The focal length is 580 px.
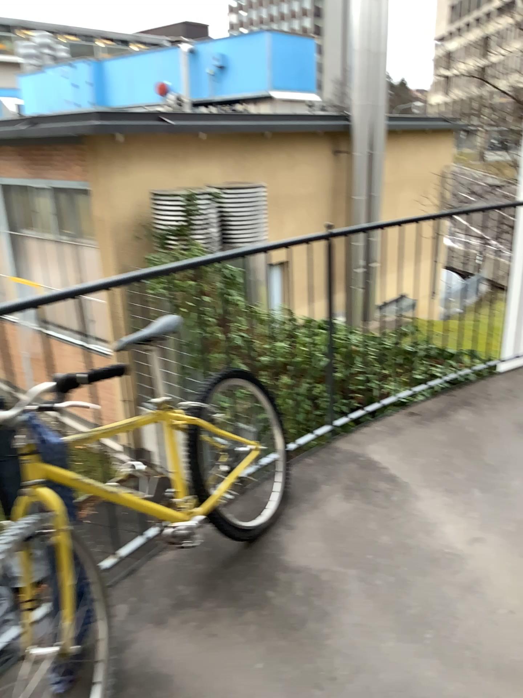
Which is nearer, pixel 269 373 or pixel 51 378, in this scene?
pixel 51 378

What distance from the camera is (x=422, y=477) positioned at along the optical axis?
251cm

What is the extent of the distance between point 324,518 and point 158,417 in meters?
0.84

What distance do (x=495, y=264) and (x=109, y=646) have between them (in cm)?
281

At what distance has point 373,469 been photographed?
2.58m

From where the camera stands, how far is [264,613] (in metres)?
1.81

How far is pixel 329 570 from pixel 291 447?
2.39ft

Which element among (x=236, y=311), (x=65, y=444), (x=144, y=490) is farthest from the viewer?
(x=236, y=311)

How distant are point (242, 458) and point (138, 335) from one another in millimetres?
639

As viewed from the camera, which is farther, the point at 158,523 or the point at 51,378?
the point at 158,523

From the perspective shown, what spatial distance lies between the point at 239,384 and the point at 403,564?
0.89 m

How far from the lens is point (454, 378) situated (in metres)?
3.24

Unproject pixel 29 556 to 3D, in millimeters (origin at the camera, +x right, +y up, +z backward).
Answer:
(-559, -521, -1396)

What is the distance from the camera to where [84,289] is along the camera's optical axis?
1813mm

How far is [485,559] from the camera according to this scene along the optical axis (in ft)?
6.62

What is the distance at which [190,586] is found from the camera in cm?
192

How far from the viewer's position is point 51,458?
4.87 ft

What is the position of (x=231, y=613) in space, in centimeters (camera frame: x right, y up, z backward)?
(-9, -85, -181)

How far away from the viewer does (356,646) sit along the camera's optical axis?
168cm

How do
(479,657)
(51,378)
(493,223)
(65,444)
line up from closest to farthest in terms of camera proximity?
(51,378)
(65,444)
(479,657)
(493,223)

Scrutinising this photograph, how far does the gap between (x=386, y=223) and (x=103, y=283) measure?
5.38ft

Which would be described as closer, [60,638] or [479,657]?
[60,638]

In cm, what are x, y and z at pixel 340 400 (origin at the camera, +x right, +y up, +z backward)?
(41, -30, -294)
